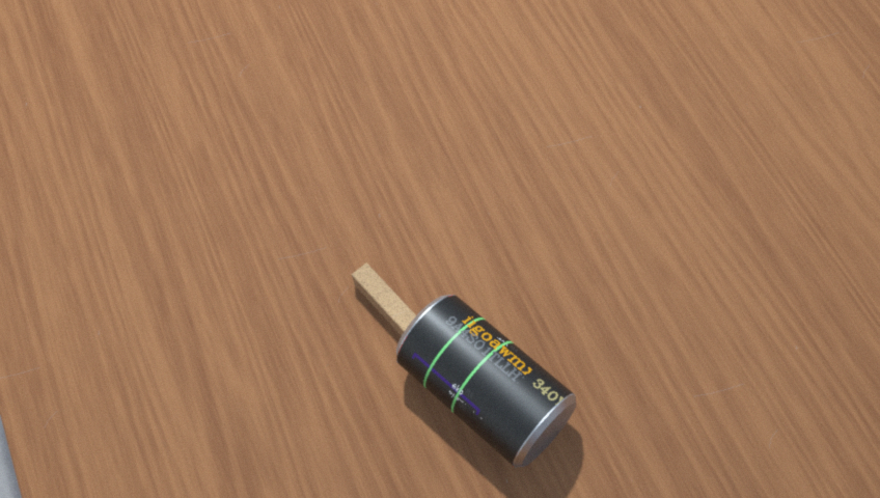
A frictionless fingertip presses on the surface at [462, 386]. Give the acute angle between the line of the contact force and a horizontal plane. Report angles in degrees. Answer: 51 deg
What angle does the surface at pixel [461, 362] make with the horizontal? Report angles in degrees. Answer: 17 deg
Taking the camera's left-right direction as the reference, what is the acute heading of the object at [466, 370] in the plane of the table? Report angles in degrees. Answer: 43 deg
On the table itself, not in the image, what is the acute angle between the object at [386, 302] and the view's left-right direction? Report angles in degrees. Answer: 49 deg
